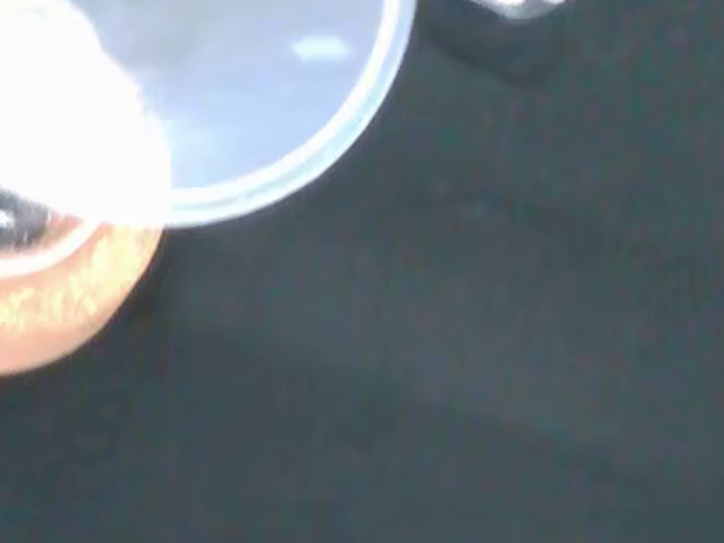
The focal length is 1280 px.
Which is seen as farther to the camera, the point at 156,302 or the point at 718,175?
the point at 718,175

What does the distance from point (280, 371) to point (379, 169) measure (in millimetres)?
69

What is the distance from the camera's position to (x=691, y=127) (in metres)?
0.41

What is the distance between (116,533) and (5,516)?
0.03 metres

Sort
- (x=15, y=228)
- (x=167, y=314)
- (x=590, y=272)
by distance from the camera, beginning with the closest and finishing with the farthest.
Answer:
(x=15, y=228) < (x=167, y=314) < (x=590, y=272)

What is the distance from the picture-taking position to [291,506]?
12.58 inches

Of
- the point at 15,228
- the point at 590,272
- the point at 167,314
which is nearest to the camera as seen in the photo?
the point at 15,228

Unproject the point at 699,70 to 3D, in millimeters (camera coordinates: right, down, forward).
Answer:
(109, -65, 423)

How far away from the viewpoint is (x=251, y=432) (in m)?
0.32

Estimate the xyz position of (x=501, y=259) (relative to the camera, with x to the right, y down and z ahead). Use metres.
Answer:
(0.040, -0.003, 0.369)

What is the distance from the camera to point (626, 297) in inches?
15.06

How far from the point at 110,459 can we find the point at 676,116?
214 mm

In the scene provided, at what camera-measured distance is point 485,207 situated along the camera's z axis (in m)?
0.37

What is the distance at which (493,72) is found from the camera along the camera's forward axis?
15.35 inches

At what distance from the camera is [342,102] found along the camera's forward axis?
0.19 m

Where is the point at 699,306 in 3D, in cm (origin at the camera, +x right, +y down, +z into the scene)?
(10.2, 1.1, 39.3)

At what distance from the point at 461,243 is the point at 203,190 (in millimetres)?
193

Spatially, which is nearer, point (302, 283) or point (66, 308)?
point (66, 308)

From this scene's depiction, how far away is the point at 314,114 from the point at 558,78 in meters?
0.22

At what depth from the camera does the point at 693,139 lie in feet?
1.35

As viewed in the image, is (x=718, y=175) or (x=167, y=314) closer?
(x=167, y=314)

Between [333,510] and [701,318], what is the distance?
0.14 metres

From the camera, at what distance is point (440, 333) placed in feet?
1.16
